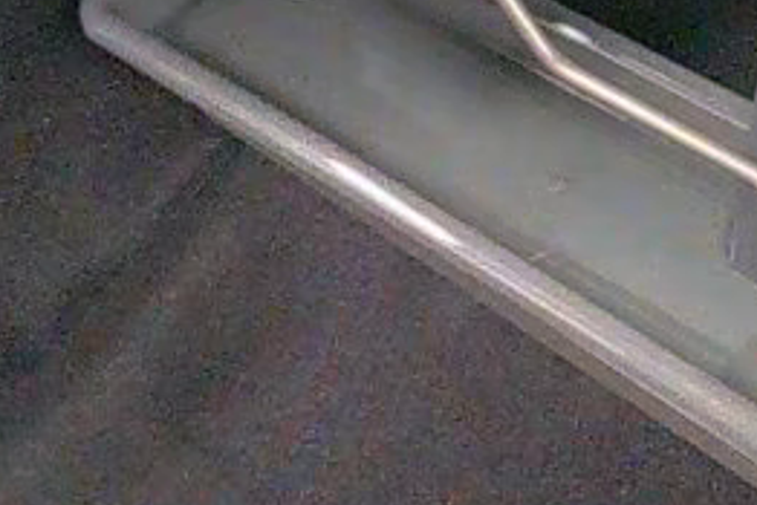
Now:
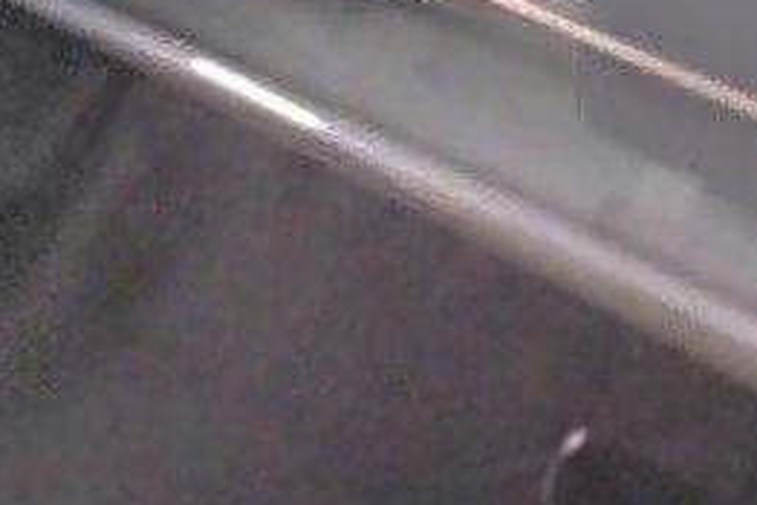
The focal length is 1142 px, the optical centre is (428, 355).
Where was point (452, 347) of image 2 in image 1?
[551, 501]
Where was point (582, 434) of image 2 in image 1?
out of view
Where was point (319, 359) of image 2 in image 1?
[398, 495]
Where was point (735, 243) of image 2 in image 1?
out of view
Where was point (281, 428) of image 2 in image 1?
out of view
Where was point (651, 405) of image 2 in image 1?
out of view
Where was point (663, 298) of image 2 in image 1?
out of view
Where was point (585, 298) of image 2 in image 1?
[715, 461]
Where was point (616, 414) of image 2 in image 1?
out of view
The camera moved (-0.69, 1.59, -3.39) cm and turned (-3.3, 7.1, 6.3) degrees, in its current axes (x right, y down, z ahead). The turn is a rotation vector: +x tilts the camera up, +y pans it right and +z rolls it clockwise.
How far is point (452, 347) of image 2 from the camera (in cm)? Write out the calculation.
In image 1: (551, 501)
Lens distortion: small
Without the rotation = (551, 501) rotated by (3.3, -7.1, -6.3) degrees = (420, 427)
Parallax in y = 427 − 347 = 80 px
Pixels from centre = 427 − 355 = 72 px
Depth = (focal length × move down − pixels from centre × move ahead) ÷ parallax = (1142 × 1.59 − 72 × (-3.39)) ÷ 80 = (1815.78 − (-244.08)) ÷ 80 = 2059.86 ÷ 80 = 25.7 cm
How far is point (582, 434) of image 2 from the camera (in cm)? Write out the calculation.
In image 1: out of view, so can't triangulate
Estimated depth ≈ 24.9 cm
